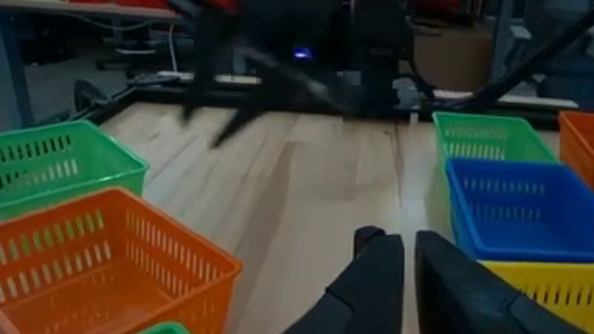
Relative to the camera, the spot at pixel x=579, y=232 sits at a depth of 39 cm.
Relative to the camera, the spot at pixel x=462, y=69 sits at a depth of 254 cm.
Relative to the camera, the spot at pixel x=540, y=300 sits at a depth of 30 cm.
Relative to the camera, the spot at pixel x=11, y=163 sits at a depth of 52 cm.
